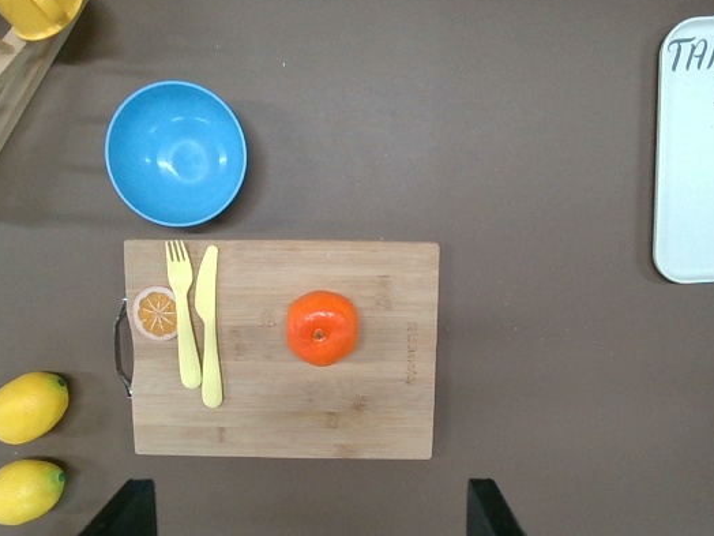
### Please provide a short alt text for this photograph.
A cutting board with utensils and fruit sits near a bowl on a plain surface, viewed from above.

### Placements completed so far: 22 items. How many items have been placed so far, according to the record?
According to the record, 22 items have been placed so far.

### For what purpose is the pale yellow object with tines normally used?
Picking up and eating food

### From the camera, how far is the orange seen at (322, 328)? [millimetres] Number only.
499

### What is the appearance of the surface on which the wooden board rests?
A plain, grey-brown flat surface

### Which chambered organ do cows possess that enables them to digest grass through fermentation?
Cows possess a four-chambered stomach, whose largest chamber, the rumen, ferments grass.

